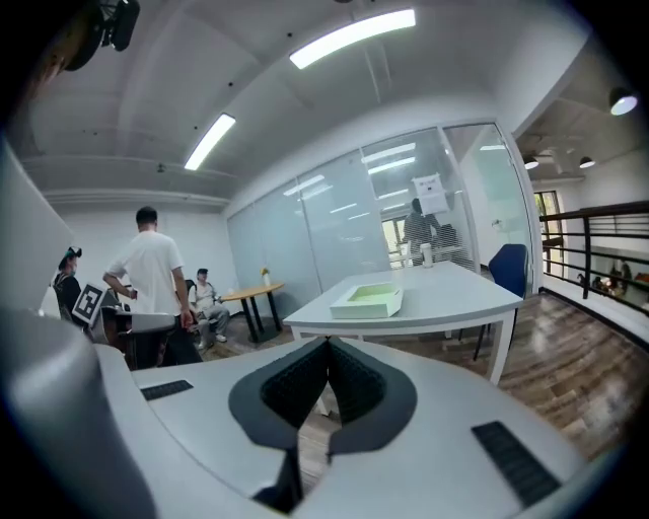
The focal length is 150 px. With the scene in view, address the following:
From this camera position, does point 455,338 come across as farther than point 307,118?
No

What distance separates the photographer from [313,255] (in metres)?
2.267

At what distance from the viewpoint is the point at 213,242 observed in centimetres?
287.1

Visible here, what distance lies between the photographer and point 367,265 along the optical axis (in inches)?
76.69

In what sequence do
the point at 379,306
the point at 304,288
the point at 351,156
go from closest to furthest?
the point at 379,306, the point at 351,156, the point at 304,288

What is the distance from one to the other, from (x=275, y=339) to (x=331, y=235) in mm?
1642

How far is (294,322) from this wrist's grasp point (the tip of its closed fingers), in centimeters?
62.3

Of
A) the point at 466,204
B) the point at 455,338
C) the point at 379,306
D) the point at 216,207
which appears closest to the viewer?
the point at 379,306

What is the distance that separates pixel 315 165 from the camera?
6.646 feet

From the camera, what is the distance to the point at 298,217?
7.501 ft

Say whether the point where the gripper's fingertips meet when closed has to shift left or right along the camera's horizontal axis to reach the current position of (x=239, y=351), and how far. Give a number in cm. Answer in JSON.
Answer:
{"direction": "left", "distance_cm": 116.5}

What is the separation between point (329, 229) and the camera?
6.919 feet

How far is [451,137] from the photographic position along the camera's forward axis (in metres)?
1.278

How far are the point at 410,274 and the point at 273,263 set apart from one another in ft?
7.338

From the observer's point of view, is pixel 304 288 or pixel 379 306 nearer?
pixel 379 306

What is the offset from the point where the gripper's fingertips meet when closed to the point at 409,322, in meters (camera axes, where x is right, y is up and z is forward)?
(0.276, -0.160, 0.359)

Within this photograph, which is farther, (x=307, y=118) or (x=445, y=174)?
(x=307, y=118)

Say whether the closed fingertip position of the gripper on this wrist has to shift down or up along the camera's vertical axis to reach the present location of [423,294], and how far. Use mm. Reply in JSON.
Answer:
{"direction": "down", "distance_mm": 107}

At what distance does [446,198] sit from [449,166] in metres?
0.395

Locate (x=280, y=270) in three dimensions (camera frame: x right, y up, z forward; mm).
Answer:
(-851, -177, 2581)

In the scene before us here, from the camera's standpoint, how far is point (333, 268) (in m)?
2.163

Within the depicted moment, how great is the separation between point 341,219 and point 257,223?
1.673 meters

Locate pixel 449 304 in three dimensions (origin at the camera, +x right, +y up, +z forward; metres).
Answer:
(0.440, -0.164, 0.468)

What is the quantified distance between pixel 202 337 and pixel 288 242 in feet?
6.445

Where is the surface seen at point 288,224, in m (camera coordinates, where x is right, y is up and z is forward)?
(-0.659, 0.569, 2.382)

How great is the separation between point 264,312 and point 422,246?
2982 mm

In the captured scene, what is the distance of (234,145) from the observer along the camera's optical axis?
212.8 centimetres
